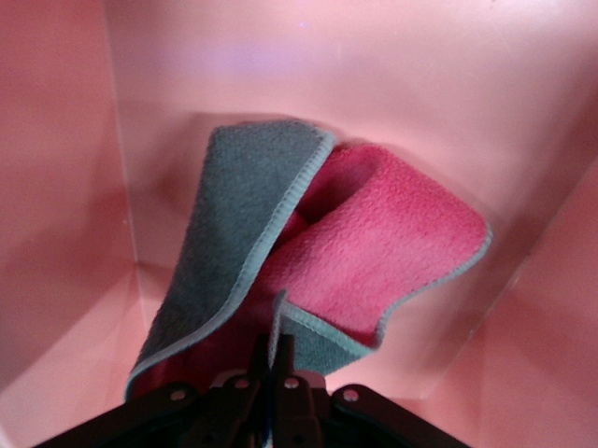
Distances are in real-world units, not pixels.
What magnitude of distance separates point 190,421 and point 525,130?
0.569 ft

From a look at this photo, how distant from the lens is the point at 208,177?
5.84 inches

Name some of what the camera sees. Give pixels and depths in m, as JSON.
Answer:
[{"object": "cloth", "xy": [327, 253], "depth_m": 0.146}]

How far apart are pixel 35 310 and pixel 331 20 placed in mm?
155

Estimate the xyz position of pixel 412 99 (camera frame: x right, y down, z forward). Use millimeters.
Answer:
(47, -53, 152)

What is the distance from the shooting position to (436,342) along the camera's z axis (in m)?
0.245

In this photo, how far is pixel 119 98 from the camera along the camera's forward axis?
0.153 meters

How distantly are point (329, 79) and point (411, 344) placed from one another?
0.607ft

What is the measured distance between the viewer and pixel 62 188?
0.134m

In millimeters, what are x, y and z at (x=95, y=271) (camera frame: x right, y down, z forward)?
(-97, 22, 169)

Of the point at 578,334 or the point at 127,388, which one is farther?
the point at 578,334

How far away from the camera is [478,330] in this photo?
0.765ft

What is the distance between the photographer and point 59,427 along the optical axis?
6.51 inches

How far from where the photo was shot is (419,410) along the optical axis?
0.283 m

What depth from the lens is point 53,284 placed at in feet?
0.460

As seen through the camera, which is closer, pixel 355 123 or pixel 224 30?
pixel 224 30

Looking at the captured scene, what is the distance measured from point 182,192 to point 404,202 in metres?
0.106

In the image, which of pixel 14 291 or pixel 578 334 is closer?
pixel 14 291
